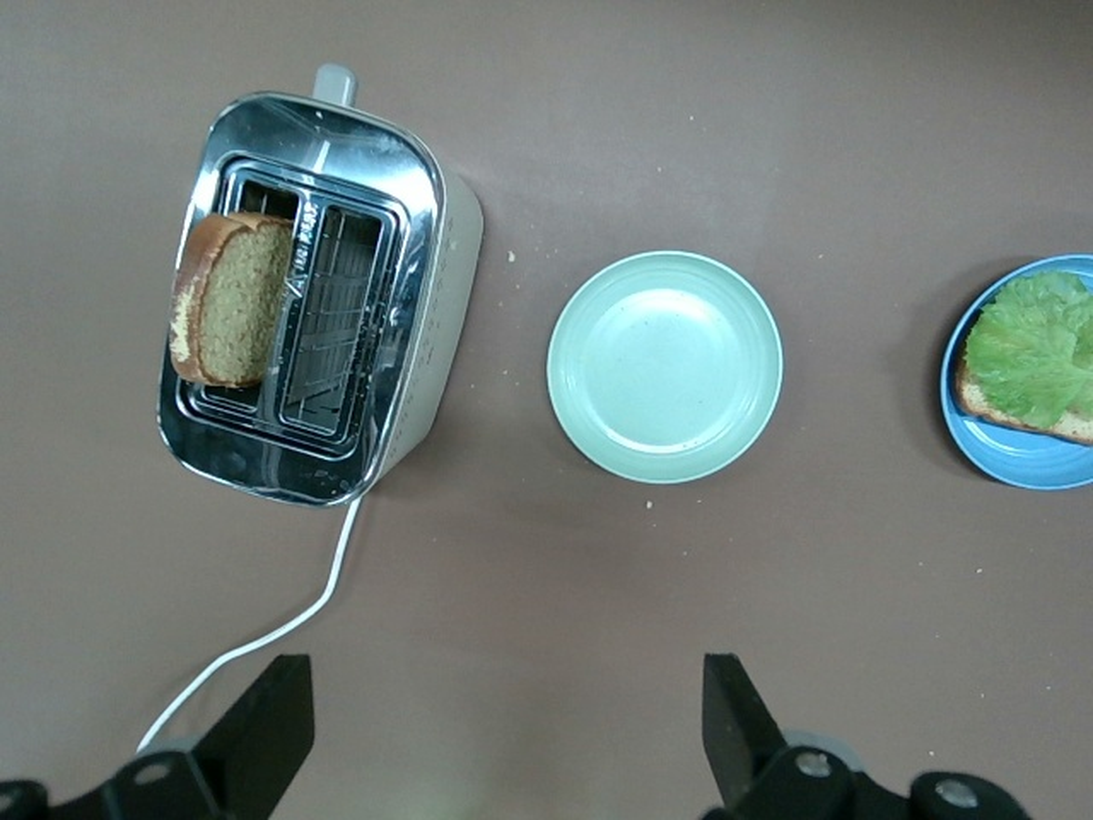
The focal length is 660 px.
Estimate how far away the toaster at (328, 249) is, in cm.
40.8
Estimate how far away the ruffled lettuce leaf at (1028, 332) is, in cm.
55.2
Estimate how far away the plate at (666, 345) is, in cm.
55.8
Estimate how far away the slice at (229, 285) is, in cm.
38.4
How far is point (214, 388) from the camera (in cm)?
41.5
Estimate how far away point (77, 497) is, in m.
0.630
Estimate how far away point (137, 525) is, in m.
0.632
